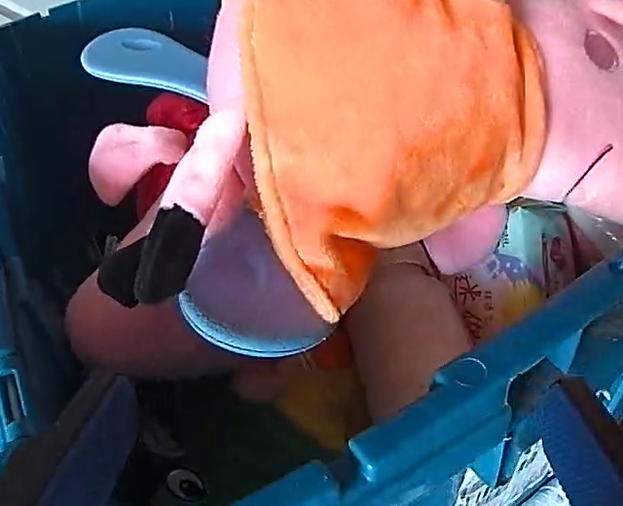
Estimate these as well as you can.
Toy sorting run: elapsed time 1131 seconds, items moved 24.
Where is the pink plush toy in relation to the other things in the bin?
It is lying on top of the other things in the bin.
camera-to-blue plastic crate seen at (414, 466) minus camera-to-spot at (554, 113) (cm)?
-3.4
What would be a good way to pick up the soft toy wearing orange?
Grip it gently around its padded body rather than pulling on its thin limbs.
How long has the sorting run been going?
1131 seconds
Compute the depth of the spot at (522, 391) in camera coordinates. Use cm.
17.6
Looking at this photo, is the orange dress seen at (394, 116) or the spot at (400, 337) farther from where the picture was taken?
spot at (400, 337)
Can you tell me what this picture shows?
A pink plush toy in orange clothing lies over a blue plastic crate holding other soft toys, a light blue long-handled item and some printed packaging.
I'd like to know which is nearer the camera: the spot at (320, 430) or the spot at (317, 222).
spot at (317, 222)
